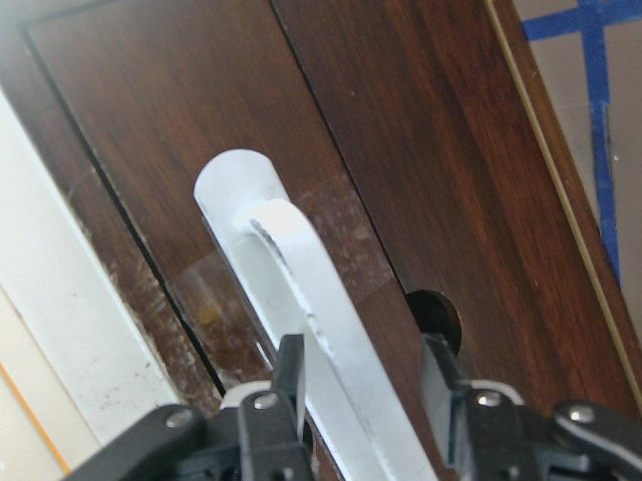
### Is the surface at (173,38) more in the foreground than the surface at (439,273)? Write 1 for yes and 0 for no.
1

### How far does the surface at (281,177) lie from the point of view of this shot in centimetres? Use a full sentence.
The surface at (281,177) has a depth from the camera of 17.2 centimeters.

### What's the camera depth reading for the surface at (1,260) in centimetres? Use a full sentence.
From the lens, the surface at (1,260) is about 14.2 centimeters away.

